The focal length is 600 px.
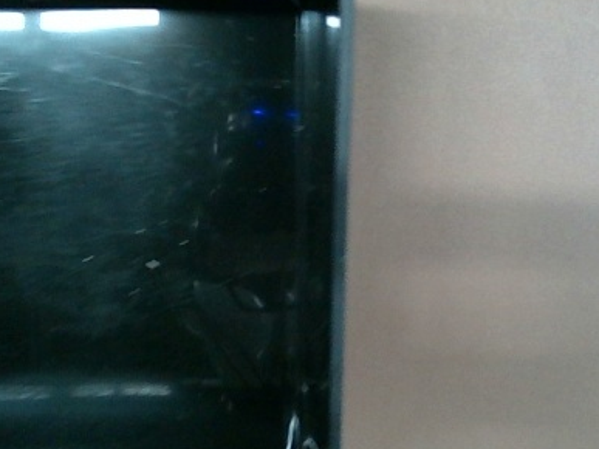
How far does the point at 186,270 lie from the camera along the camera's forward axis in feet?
0.895

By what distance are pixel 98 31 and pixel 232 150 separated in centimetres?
7.3

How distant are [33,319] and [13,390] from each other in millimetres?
38

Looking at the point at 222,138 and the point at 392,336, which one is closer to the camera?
the point at 222,138

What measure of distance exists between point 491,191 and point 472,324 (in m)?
0.064

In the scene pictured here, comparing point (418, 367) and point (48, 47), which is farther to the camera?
point (418, 367)

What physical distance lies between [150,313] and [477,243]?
0.506 feet

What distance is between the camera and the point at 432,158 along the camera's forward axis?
0.878 ft

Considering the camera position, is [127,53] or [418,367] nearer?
[127,53]

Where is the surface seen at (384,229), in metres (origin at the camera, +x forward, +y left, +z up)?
(0.273, -0.039, -0.003)

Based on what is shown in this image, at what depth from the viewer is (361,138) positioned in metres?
0.265

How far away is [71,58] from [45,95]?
0.063 feet

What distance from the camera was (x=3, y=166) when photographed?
0.262 m

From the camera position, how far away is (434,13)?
256 millimetres

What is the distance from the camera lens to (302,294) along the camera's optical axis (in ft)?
0.904

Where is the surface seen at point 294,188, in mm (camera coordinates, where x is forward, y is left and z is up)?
(267, 2, 16)

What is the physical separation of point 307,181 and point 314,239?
2.5 centimetres

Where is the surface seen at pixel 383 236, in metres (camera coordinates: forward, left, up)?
(0.274, -0.038, -0.006)

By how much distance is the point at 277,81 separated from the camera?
0.259 metres

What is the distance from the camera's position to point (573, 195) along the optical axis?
0.273m

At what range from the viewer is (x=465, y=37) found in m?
0.258
